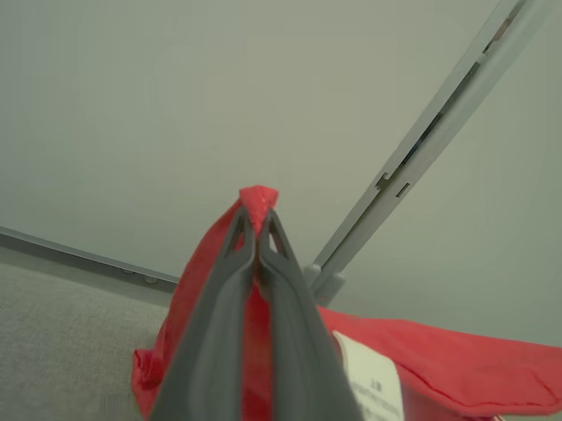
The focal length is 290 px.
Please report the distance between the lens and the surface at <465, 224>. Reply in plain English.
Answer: The range from the camera to the surface at <465, 224> is 644 millimetres.
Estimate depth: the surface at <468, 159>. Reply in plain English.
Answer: The surface at <468, 159> appears at a camera distance of 571 millimetres.
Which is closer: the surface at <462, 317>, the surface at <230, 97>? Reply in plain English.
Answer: Out of the surface at <462, 317> and the surface at <230, 97>, closest to the camera is the surface at <230, 97>.
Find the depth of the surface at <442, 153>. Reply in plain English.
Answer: The camera sees the surface at <442, 153> at a depth of 562 millimetres.
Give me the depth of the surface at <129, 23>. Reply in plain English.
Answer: The camera is separated from the surface at <129, 23> by 386 millimetres.
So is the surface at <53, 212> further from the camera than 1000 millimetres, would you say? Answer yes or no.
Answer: no
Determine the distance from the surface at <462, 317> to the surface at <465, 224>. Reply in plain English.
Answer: The surface at <465, 224> lies at a distance from the surface at <462, 317> of about 295 millimetres.
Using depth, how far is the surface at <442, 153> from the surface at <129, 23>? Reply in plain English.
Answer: As the crow flies, the surface at <442, 153> to the surface at <129, 23> is 577 millimetres.
